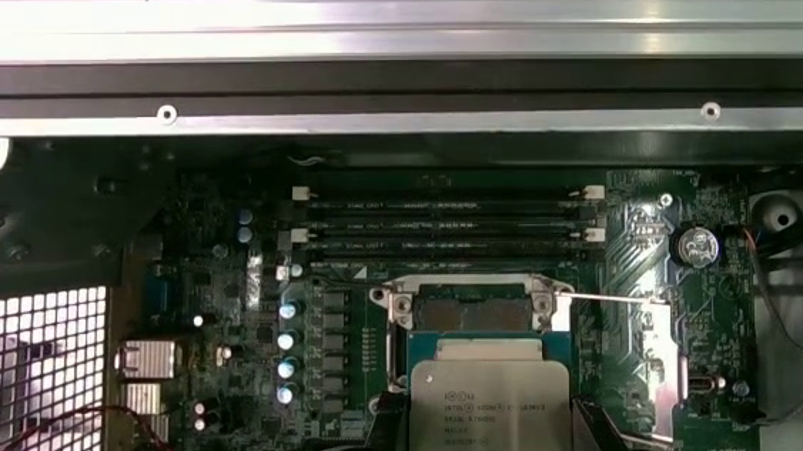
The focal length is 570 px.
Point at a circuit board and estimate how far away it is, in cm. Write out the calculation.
Position in the image: (300, 241)
Endpoints: (145, 313), (753, 326)
Apparent span = sqrt((753 - 145)^2 + (326 - 313)^2) = 608 px
Actual span ≈ 30.4 cm
Distance = focal length * actual span / apparent span = 570 * 30.4 / 608 = 28.5 cm
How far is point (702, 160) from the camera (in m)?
0.279
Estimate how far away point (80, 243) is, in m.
0.207
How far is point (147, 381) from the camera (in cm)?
25.7
